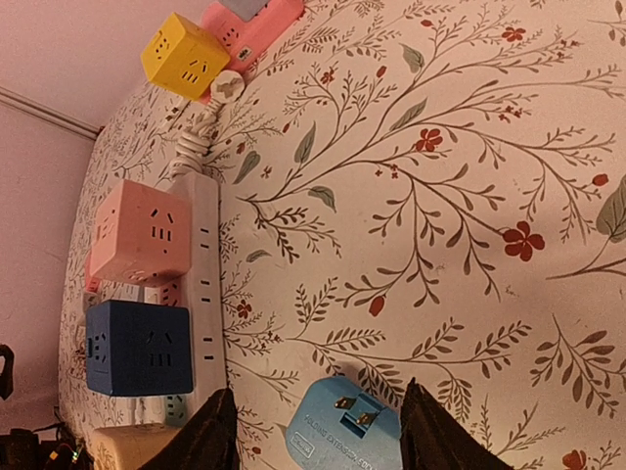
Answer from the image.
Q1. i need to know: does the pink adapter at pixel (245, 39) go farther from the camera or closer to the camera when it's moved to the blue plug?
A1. closer

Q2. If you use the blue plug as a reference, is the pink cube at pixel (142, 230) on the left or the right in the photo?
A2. left

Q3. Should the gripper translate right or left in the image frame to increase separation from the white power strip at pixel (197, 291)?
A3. right

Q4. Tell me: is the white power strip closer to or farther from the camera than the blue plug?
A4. farther

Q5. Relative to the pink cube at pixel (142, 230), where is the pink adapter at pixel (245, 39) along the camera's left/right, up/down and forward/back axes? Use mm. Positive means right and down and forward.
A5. [47, -186, 79]

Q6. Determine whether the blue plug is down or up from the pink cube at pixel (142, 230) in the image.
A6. down

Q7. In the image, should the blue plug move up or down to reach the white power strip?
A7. up

